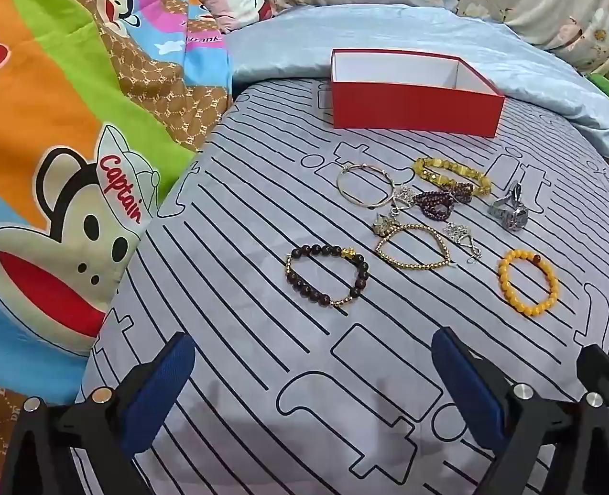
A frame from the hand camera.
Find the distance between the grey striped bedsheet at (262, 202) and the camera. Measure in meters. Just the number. 0.277
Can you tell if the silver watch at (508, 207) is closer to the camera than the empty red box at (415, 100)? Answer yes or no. Yes.
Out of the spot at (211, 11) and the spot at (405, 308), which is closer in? spot at (405, 308)
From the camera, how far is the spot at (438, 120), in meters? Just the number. 0.322
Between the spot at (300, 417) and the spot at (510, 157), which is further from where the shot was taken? spot at (510, 157)
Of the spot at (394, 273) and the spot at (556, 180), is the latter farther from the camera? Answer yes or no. Yes.
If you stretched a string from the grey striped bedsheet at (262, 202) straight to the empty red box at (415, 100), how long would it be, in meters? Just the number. 0.222
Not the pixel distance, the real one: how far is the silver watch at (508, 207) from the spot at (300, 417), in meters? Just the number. 0.274
